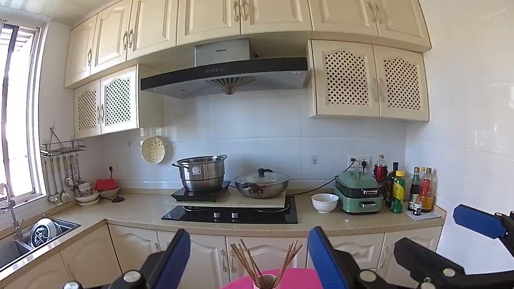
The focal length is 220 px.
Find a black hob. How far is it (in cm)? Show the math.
Position in the image: (285, 214)
Edge pixels: (167, 213), (296, 209)
Size in the image = √((296 − 167)² + (213 − 209)²) = 129 px
Physical size ≈ 74.5 cm
Distance = focal length × physical size ÷ size in the image = 220 × 74.5 ÷ 129 = 127.1 cm
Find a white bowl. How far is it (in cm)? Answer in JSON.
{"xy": [323, 201], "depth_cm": 110.4}
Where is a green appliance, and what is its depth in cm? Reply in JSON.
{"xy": [358, 190], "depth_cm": 103.2}
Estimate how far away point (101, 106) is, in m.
1.316
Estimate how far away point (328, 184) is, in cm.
146.0
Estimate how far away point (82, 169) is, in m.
1.505
